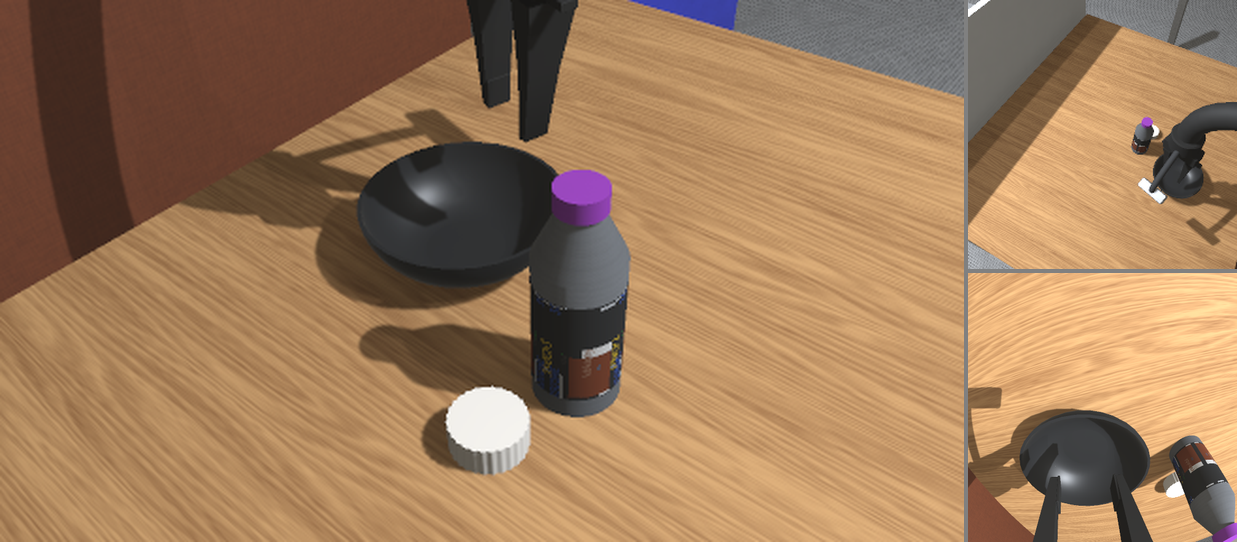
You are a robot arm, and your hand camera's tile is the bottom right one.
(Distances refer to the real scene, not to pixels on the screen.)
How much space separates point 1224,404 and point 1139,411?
12.8cm

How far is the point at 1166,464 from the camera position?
257mm

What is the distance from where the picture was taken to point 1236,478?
30.3 cm

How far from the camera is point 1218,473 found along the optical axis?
0.554ft

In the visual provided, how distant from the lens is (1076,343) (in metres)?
0.170

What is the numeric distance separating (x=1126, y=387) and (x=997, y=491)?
29.7 centimetres

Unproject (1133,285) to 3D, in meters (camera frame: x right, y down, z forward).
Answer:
(0.033, -0.116, 0.146)

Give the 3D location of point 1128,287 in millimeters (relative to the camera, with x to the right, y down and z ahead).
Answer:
(28, -114, 147)

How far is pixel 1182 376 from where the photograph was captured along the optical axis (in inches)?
7.61

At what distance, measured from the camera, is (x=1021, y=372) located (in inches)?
7.06

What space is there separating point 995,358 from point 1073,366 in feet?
0.290

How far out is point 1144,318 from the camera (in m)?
0.162

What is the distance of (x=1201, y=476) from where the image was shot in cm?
17.4

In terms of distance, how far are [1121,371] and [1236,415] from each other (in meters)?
0.193

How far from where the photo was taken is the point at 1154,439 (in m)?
0.231

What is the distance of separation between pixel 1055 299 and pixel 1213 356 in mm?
184

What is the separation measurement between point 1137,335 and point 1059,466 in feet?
0.620

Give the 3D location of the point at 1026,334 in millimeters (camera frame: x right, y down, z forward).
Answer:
(-74, -74, 161)
